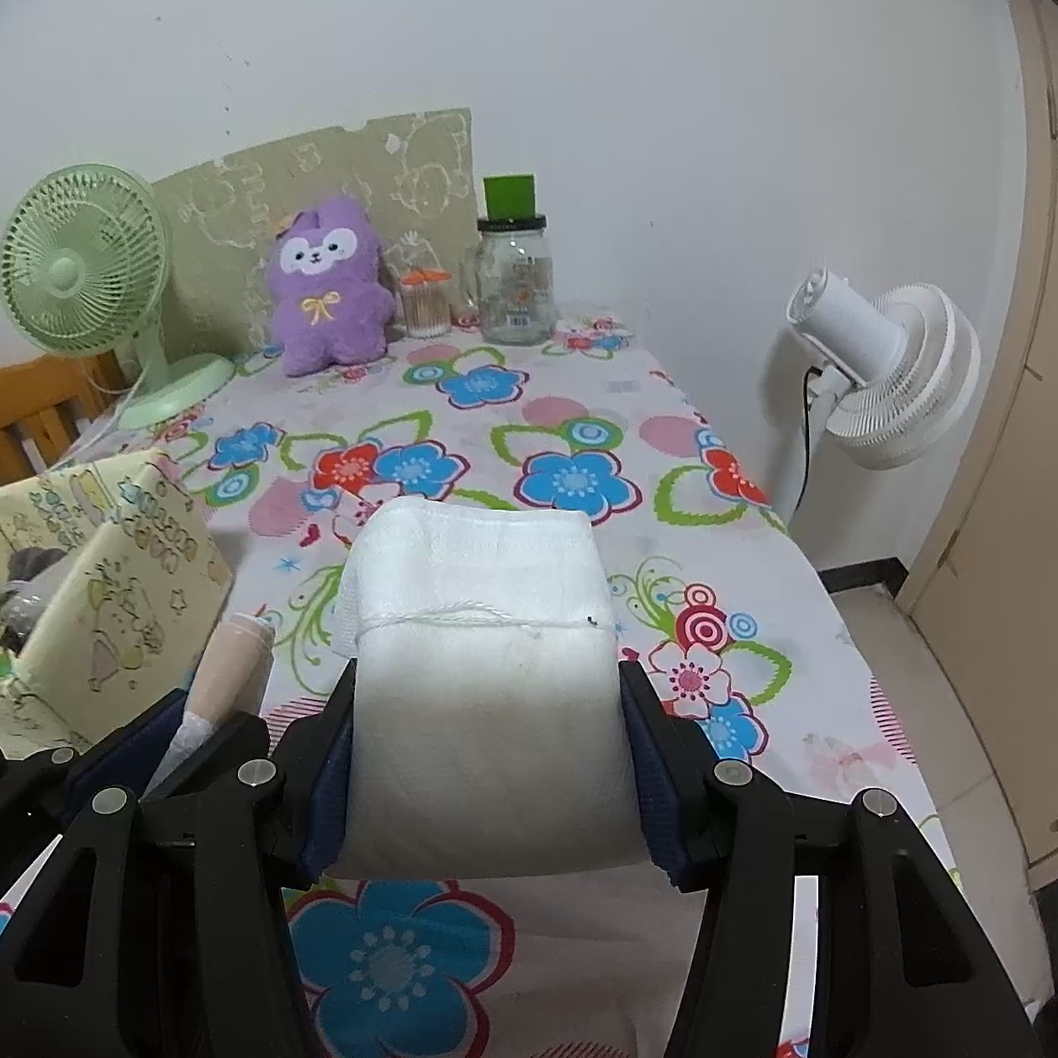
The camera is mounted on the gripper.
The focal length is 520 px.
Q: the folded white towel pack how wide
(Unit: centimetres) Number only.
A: 5.5
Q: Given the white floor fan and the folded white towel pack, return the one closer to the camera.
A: folded white towel pack
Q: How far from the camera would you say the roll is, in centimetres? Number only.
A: 12.8
